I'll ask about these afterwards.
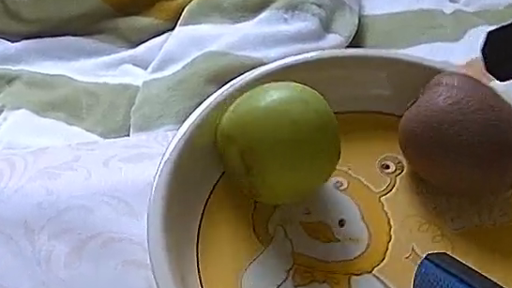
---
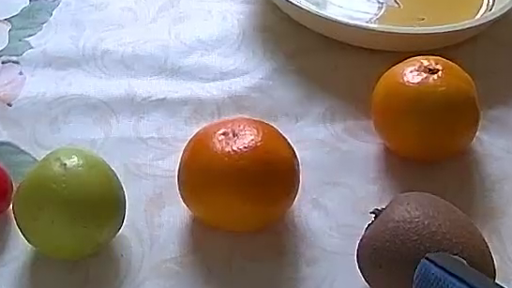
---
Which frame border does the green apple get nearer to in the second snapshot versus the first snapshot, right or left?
left

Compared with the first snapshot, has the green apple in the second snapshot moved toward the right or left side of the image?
left

